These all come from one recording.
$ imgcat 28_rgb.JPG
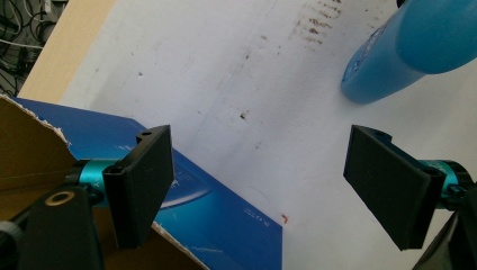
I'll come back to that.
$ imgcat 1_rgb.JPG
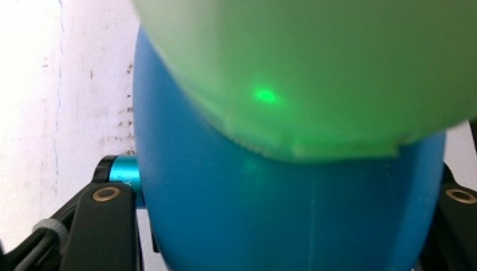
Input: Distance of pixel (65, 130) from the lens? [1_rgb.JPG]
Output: 0.217 m
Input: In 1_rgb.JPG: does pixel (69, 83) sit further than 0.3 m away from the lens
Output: no
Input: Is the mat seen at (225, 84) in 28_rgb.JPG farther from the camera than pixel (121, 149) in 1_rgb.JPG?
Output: yes
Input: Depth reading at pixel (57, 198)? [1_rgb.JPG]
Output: 0.207 m
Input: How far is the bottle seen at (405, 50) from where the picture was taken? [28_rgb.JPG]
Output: 0.145 m
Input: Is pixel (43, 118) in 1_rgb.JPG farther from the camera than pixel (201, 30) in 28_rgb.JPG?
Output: no
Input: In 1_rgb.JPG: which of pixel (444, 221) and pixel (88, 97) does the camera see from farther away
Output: pixel (88, 97)
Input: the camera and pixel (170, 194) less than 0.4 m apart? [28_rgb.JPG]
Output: yes
